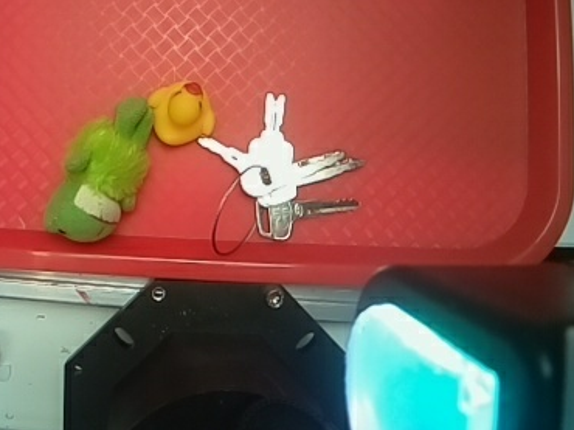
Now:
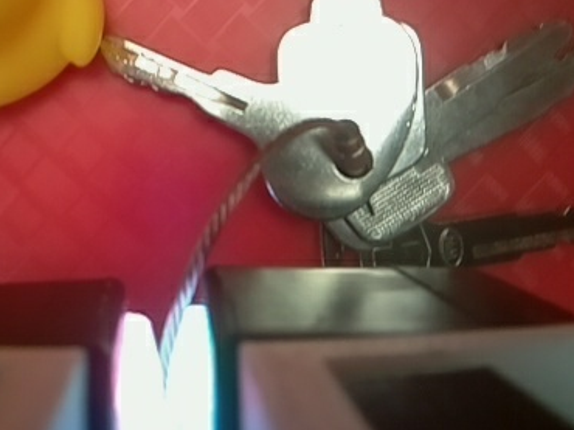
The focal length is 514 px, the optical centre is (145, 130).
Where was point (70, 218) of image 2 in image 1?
[196, 177]
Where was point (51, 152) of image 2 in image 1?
[192, 155]
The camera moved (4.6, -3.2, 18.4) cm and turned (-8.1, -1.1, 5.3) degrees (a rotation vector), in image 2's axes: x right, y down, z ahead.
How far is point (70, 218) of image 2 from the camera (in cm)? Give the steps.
Same point in image 1: (196, 177)
Lens distortion: small
Corrected for the turn = (196, 177) rotated by (8.1, 1.1, -5.3) degrees = (207, 99)
Disparity in x = 207 - 70 = 137 px
Pixels from centre = 207 - 145 = 62 px
Depth = (focal length · move right - pixels from centre · move ahead) / disparity = (514 · 4.6 - 62 · 18.4) / 137 = (2364.4 - 1140.8) / 137 = 1223.6 / 137 = 8.9 cm
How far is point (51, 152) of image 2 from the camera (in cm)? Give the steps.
Same point in image 1: (192, 155)
Lens distortion: small
Corrected for the turn = (192, 155) rotated by (8.1, 1.1, -5.3) degrees = (201, 77)
Disparity in x = 201 - 51 = 150 px
Pixels from centre = 201 - 145 = 56 px
Depth = (focal length · move right - pixels from centre · move ahead) / disparity = (514 · 4.6 - 56 · 18.4) / 150 = (2364.4 - 1030.4) / 150 = 1334 / 150 = 8.9 cm
